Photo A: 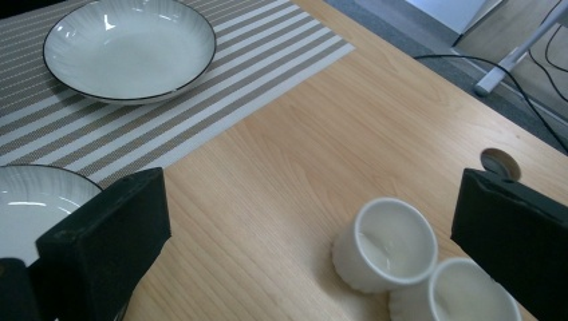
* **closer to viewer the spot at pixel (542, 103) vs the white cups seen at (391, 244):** the white cups seen at (391, 244)
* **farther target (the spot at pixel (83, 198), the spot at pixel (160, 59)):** the spot at pixel (160, 59)
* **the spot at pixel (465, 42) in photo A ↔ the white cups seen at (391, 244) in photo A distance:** 171 cm
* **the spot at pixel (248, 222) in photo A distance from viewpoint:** 27 cm
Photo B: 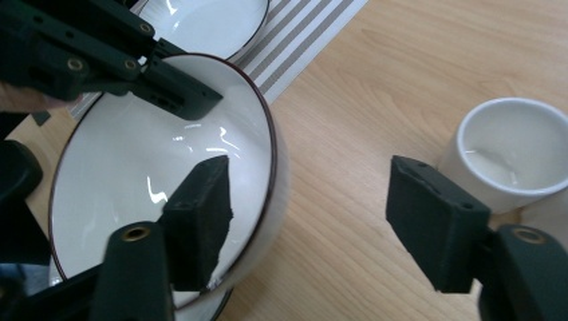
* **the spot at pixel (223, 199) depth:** 9 cm
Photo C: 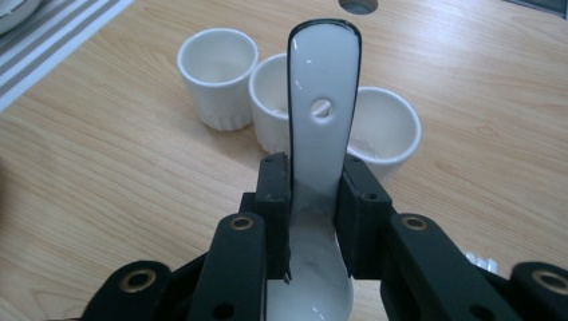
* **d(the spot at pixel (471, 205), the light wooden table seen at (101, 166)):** 32 cm
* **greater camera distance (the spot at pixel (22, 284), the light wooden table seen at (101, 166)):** the light wooden table seen at (101, 166)
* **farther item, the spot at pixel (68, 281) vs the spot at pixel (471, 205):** the spot at pixel (471, 205)
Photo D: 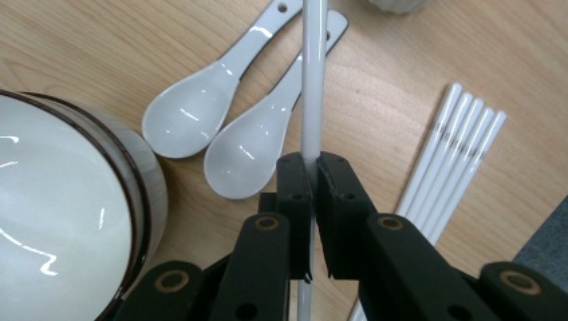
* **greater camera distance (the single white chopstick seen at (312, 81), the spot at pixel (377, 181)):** the spot at pixel (377, 181)
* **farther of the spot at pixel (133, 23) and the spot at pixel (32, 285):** the spot at pixel (133, 23)
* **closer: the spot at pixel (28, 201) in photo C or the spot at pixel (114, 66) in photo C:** the spot at pixel (28, 201) in photo C
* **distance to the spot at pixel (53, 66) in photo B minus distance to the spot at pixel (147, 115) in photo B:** -6 cm
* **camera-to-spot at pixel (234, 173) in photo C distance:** 25 cm
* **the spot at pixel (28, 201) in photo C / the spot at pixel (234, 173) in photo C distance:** 17 cm
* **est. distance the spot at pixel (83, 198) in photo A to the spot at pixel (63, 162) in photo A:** 7 cm
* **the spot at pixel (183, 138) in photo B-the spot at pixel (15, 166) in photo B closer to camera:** the spot at pixel (183, 138) in photo B
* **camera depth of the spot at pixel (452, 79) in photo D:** 19 cm
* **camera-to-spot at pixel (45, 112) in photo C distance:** 28 cm
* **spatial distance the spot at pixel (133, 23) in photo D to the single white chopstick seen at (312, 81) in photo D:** 16 cm
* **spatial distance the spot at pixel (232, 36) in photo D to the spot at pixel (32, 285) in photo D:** 18 cm
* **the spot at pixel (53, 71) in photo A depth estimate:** 29 cm
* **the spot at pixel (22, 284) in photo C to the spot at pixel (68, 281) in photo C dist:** 3 cm
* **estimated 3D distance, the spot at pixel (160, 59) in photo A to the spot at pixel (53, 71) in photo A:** 11 cm
